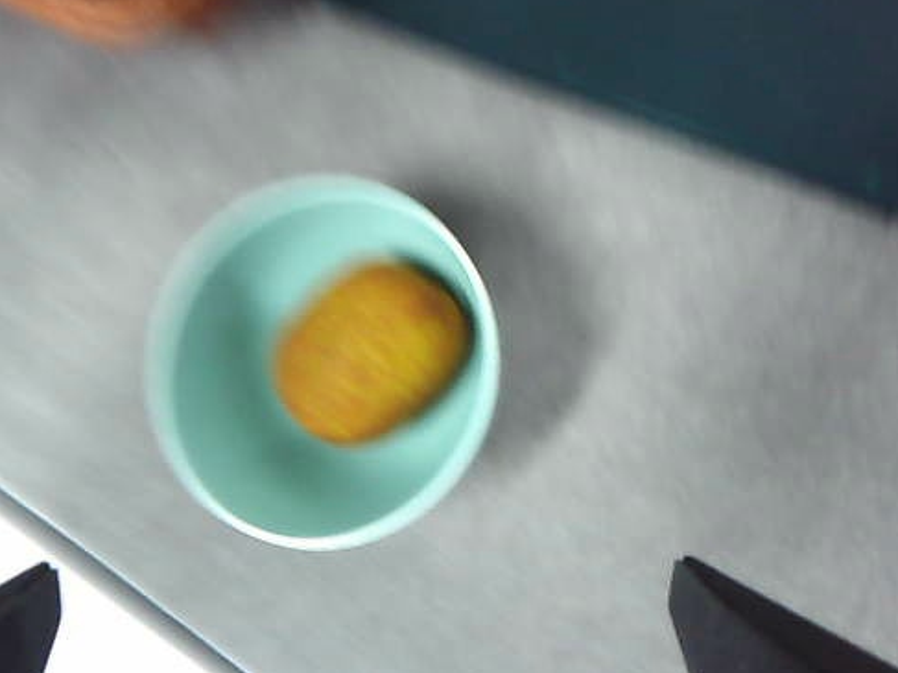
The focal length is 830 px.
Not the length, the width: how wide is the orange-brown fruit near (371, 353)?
About 6.8 cm.
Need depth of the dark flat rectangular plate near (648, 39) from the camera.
It's 29.1 cm away.
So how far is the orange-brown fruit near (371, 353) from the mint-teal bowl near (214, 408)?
Around 6.8 cm.
